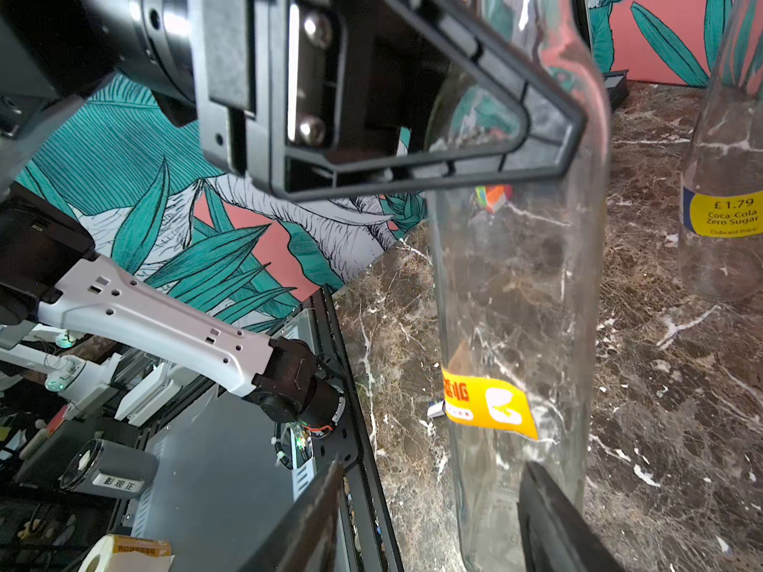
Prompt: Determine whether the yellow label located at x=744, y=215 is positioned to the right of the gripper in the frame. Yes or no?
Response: Yes.

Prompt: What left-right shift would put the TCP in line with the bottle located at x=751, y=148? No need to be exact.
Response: 9 inches right.

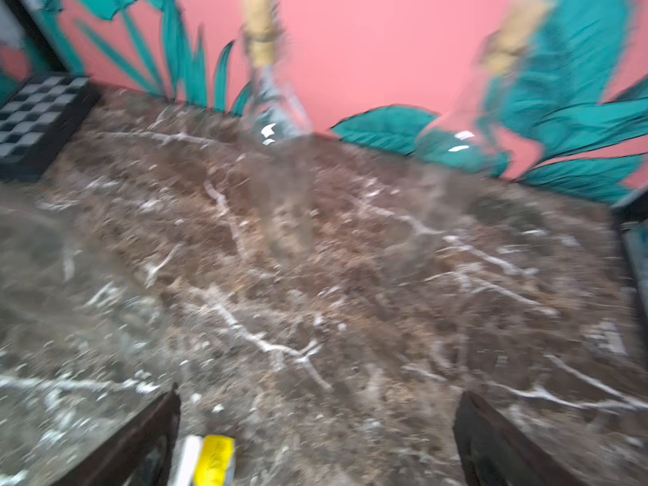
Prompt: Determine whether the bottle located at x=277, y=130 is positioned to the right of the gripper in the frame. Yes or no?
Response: No.

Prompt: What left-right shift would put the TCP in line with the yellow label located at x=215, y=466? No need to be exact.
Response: 4 inches left.

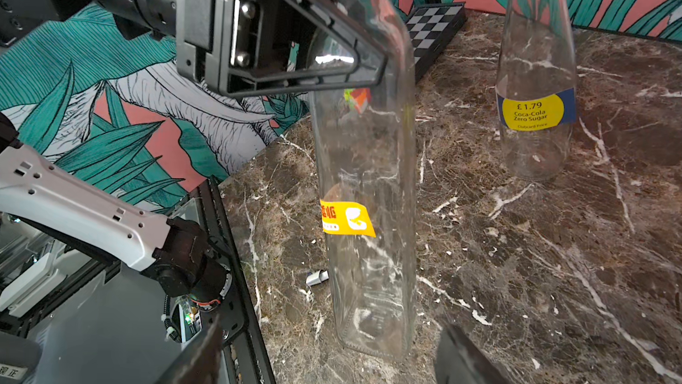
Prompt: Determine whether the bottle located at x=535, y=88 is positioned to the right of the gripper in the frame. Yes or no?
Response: Yes.

